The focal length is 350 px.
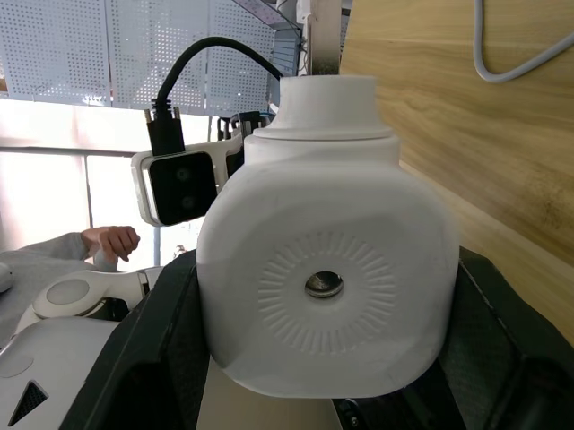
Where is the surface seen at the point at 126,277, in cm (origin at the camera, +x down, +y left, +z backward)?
(6.6, 18.0, -38.1)

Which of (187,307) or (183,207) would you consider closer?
(187,307)

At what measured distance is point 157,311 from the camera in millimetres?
67

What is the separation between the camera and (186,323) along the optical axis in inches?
2.72

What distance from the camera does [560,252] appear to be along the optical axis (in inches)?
10.30

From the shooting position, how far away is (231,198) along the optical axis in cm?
7.1

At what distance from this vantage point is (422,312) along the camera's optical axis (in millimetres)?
77

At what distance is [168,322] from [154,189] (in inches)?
6.30

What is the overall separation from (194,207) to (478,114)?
0.29 m

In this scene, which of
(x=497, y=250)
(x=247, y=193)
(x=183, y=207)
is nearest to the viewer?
(x=247, y=193)

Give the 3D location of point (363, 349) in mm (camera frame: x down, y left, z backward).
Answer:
(31, -17, -82)

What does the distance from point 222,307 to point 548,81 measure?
32.0 cm

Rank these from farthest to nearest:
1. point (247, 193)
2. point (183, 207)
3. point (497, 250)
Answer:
point (497, 250) → point (183, 207) → point (247, 193)

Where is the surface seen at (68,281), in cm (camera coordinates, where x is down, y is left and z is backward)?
(6.7, 23.1, -35.9)

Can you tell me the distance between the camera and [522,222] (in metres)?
0.29

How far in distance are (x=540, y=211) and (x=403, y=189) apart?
27.5 centimetres

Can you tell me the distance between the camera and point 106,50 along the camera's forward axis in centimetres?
134.4

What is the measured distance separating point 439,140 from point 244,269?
37.9 centimetres

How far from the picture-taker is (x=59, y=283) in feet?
1.17

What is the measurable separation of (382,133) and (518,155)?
28.7cm

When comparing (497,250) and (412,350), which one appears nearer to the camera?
(412,350)

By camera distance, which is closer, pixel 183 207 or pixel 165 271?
pixel 165 271

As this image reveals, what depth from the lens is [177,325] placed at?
64 millimetres
